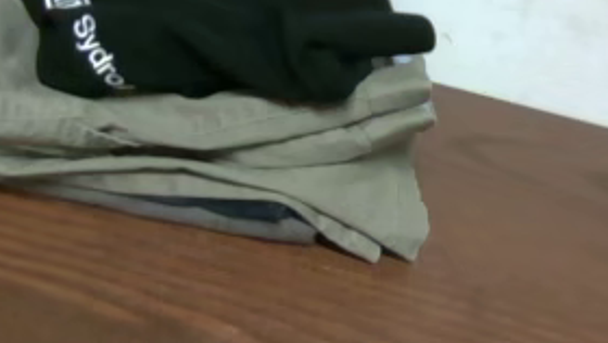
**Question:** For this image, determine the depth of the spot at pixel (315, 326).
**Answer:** 345 mm.

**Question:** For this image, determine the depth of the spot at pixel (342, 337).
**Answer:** 342 mm.

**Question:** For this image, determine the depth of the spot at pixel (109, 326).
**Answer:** 325 mm.

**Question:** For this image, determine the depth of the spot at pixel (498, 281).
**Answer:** 400 mm.

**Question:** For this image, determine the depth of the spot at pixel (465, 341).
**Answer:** 353 mm.

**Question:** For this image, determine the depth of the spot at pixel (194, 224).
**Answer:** 394 mm.

